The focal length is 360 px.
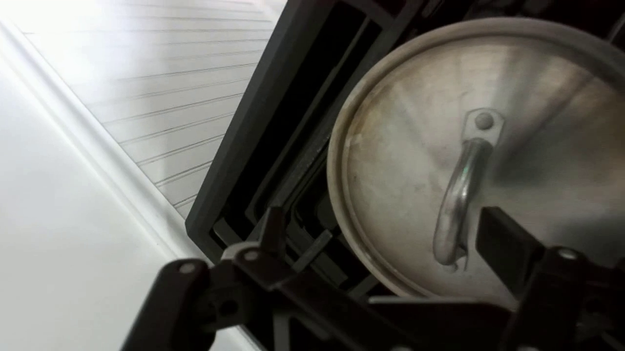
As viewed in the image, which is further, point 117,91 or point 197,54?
point 197,54

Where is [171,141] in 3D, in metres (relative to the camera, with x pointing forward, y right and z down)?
(0.603, -0.241, -0.061)

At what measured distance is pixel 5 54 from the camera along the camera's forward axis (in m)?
0.542

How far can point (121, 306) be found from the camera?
40.6 centimetres

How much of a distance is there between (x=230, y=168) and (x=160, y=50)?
1.803 ft

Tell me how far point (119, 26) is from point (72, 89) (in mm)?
237

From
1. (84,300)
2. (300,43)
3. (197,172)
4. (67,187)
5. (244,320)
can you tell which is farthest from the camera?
(197,172)

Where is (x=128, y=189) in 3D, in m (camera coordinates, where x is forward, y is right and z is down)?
(0.498, -0.259, 0.017)

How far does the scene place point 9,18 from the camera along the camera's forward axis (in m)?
0.580

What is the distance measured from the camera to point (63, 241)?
421mm

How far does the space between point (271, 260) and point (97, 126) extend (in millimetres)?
543

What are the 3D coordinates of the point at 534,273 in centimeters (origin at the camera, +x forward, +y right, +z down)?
(9.8, 6.0, 2.6)

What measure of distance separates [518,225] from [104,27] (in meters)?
0.808

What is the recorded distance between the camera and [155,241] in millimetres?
478

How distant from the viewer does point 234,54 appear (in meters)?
0.890

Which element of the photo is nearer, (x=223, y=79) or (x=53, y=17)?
(x=53, y=17)

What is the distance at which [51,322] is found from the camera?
0.363 metres

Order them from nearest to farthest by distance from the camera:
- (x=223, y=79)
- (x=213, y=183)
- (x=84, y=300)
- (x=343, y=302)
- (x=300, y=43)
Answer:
(x=343, y=302)
(x=300, y=43)
(x=213, y=183)
(x=84, y=300)
(x=223, y=79)

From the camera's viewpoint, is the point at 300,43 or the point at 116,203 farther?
the point at 116,203

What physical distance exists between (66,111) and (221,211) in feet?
1.141

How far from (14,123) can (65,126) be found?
0.057 metres

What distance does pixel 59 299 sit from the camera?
14.95 inches

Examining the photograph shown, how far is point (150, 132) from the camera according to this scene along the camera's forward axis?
1.940 feet
